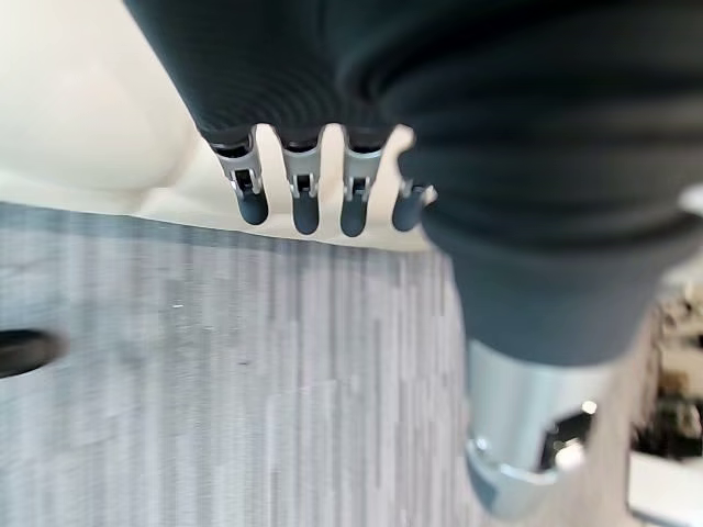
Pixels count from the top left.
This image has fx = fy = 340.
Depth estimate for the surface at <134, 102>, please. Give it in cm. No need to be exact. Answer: 27
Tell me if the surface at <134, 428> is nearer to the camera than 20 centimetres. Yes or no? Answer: no
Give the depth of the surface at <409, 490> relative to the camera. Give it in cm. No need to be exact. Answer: 107
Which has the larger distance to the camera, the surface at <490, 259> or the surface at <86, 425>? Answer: surface at <86, 425>
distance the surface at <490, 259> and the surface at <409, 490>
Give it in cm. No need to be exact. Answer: 121
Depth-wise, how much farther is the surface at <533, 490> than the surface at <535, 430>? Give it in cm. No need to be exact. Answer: 3
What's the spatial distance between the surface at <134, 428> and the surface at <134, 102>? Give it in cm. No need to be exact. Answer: 50
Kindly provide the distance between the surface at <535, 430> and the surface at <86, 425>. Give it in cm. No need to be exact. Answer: 64
